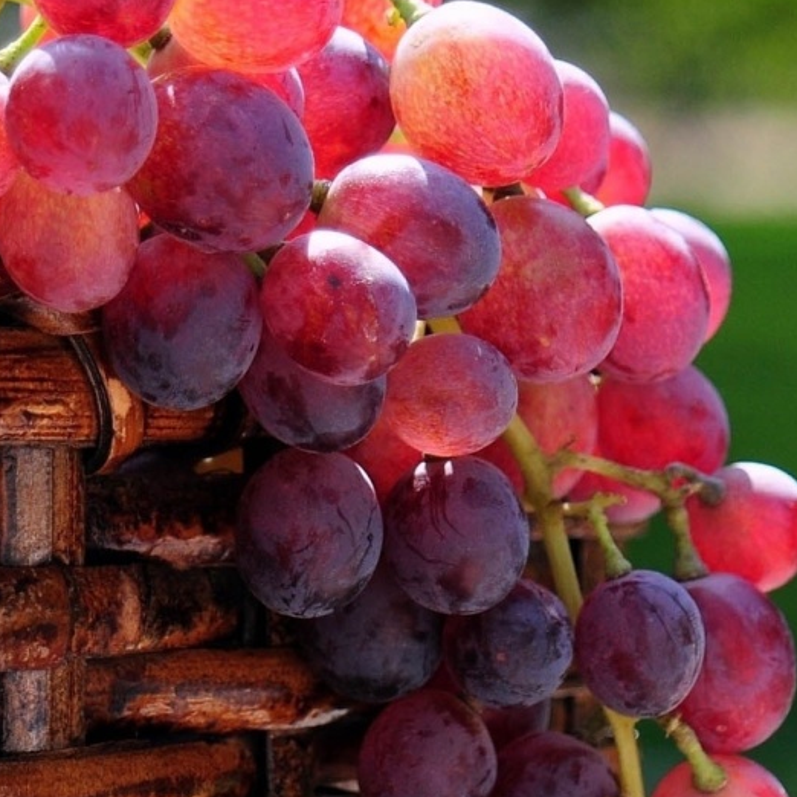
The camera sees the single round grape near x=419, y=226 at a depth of 0.389 m.
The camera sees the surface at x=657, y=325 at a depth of 0.422 m.
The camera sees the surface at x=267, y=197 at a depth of 0.381 m.
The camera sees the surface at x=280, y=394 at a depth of 0.390 m.
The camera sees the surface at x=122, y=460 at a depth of 0.395 m.
